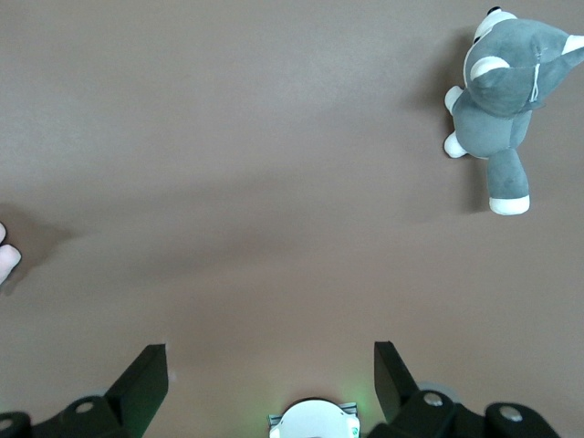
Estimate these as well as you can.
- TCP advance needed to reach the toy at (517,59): 269 mm.
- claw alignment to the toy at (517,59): Right 274 mm and up 218 mm.
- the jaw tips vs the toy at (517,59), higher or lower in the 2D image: Lower.
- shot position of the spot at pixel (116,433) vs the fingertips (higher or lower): Lower.
